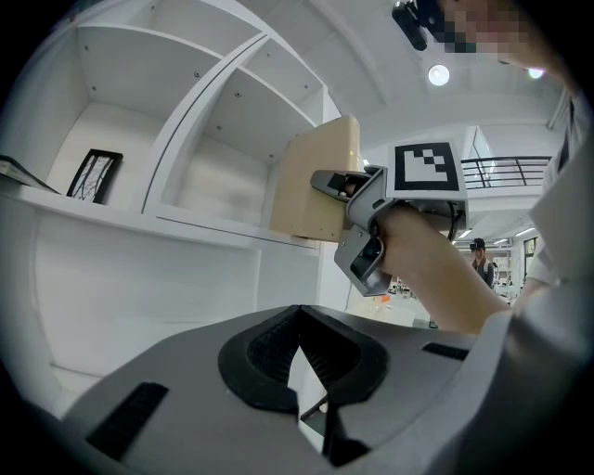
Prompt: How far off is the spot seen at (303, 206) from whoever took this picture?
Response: 22.6 cm

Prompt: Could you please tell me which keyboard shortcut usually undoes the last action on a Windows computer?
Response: Ctrl+Z

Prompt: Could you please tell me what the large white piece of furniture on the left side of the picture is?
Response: A shelving unit

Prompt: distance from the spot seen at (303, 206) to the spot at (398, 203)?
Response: 14.4 cm

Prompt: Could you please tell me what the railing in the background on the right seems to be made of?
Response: The railing seems to be made of dark metal.

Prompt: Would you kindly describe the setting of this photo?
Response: It is a bright indoor space with white walls and ceiling lights.

